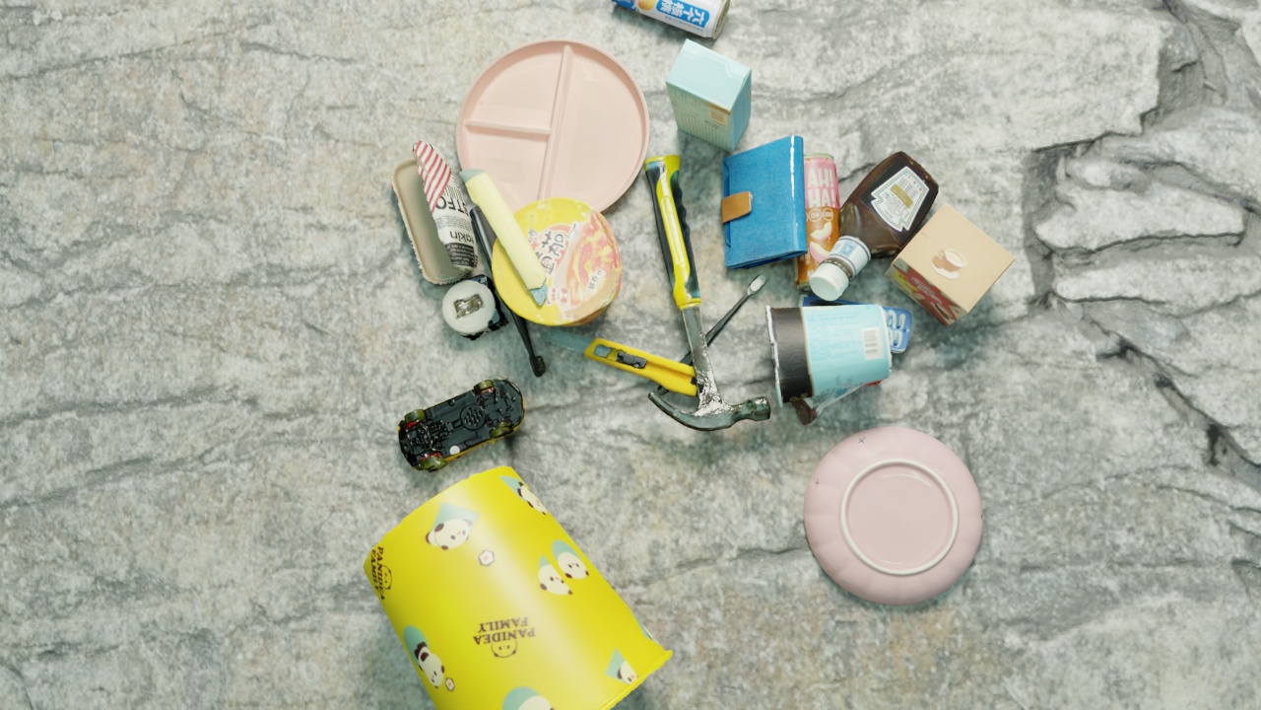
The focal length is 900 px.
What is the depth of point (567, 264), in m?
0.947
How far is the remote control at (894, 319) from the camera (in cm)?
100.8
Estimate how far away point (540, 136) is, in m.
1.052
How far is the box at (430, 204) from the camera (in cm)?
105.0
